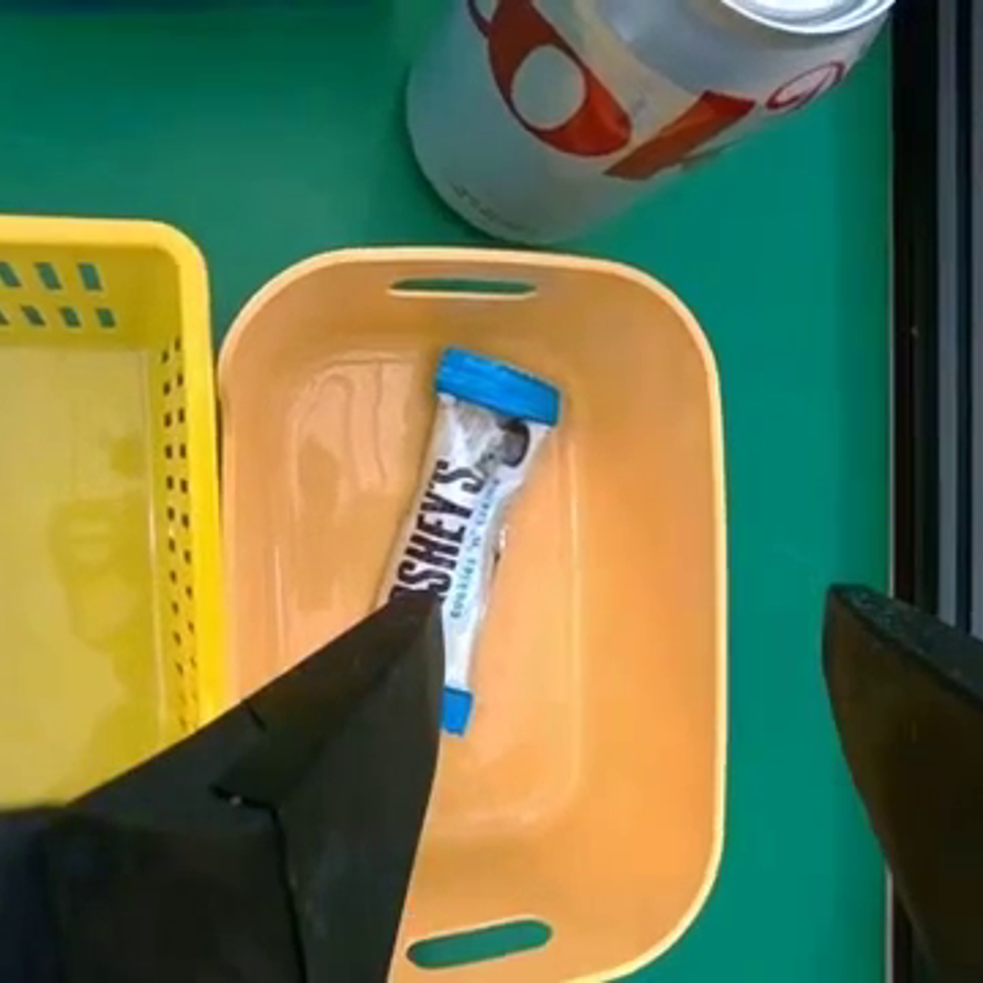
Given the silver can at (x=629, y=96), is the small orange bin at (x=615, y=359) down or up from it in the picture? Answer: Down.
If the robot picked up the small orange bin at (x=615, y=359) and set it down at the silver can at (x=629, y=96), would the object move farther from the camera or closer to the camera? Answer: Closer.
